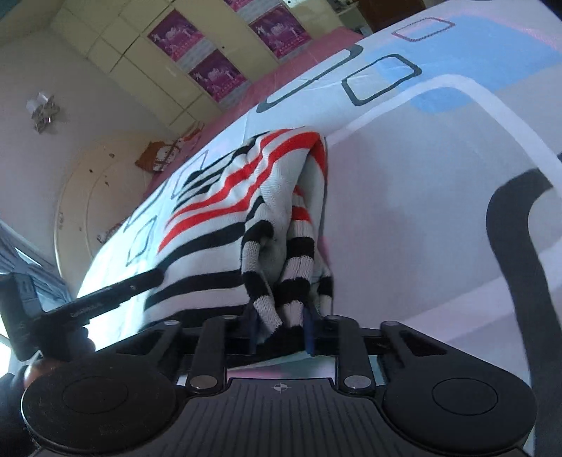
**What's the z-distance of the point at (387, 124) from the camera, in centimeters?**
23.5

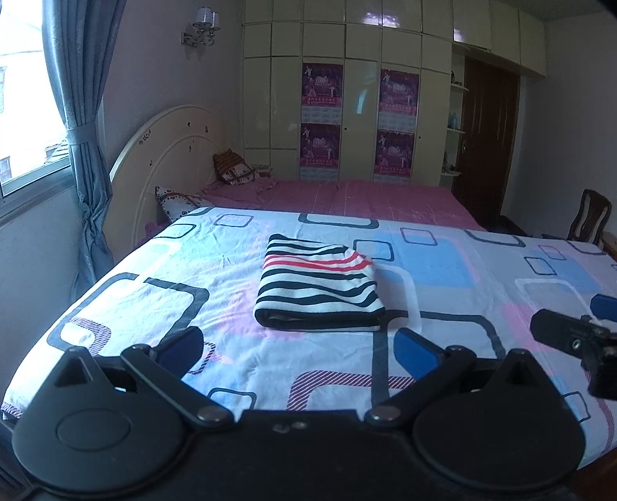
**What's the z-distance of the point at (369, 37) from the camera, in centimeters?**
220.0

